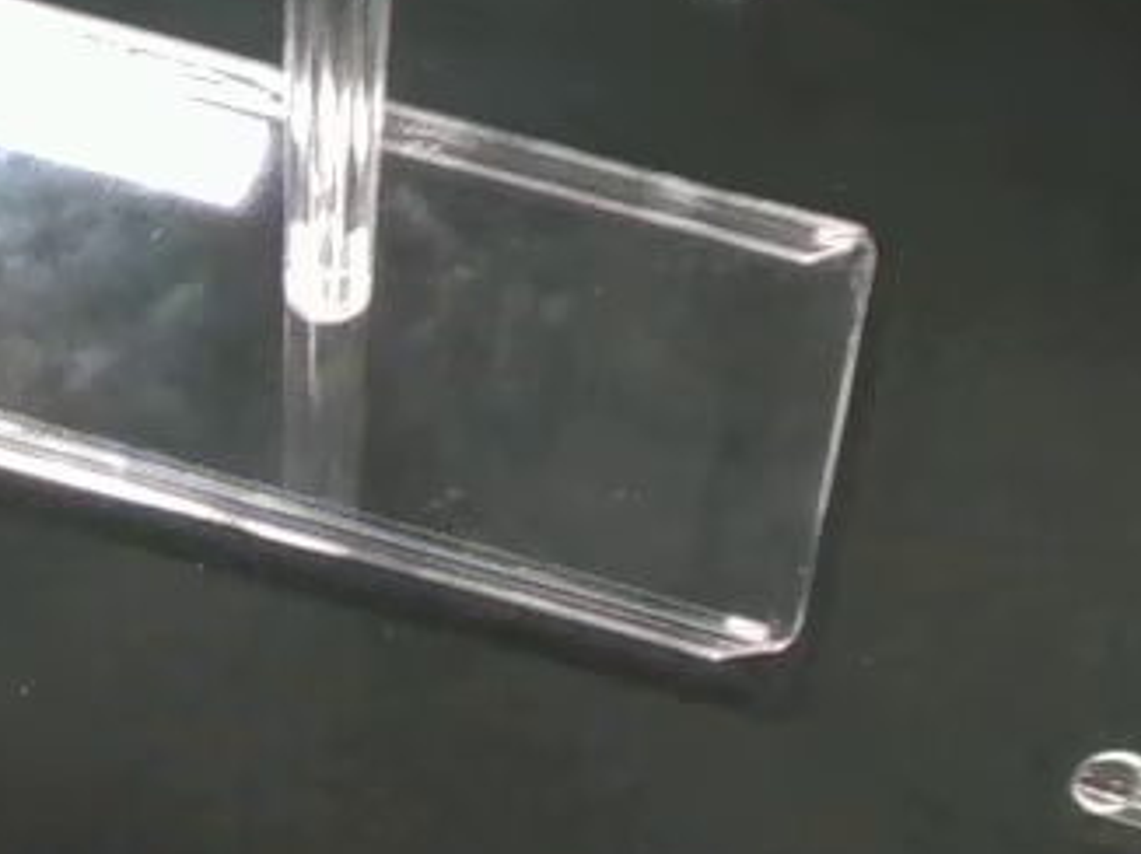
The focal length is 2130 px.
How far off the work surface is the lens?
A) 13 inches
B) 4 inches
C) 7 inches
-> A)
